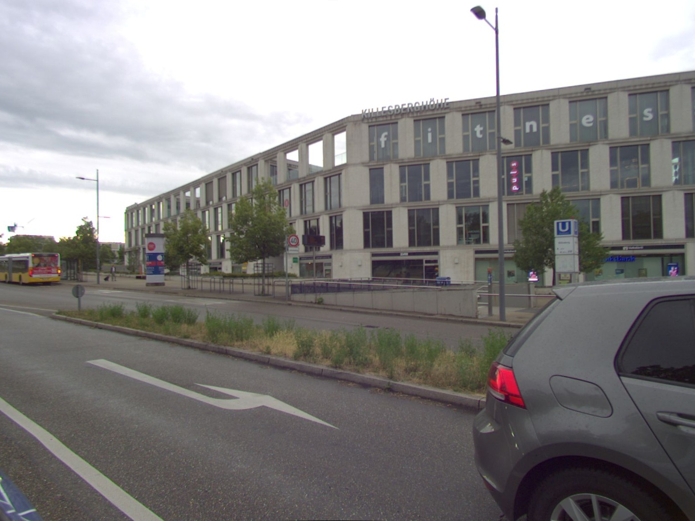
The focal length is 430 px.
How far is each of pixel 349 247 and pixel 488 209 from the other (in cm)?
1261

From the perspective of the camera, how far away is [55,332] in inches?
400

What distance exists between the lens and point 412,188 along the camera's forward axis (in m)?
47.8

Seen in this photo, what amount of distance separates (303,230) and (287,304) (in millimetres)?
26818

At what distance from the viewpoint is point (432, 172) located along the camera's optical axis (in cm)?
3872

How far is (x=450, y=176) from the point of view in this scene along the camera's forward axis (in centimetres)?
3896

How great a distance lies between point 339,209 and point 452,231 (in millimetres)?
11050

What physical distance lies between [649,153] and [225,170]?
47.9 metres

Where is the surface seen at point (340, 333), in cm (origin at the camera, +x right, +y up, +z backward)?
(-19, -191, -1164)

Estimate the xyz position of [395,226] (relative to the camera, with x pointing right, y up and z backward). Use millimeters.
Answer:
(4315, 3012, -39600)

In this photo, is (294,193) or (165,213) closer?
(294,193)

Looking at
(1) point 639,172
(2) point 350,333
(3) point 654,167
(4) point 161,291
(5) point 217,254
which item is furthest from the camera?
(5) point 217,254

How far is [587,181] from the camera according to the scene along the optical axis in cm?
3553

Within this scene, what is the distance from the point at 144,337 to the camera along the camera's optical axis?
30.4 ft

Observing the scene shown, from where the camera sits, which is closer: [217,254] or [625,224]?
[625,224]

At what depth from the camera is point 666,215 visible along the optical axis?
111 feet

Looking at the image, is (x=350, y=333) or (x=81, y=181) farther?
(x=81, y=181)

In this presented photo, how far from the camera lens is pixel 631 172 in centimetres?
4302

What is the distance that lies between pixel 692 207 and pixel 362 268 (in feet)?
85.6

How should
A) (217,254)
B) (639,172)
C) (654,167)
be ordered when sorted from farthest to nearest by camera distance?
(217,254) > (639,172) > (654,167)

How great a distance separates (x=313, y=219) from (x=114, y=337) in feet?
118

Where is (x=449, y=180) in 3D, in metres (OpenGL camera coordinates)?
(9.05, 6.87, -38.61)

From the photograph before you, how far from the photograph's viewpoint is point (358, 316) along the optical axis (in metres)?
16.4
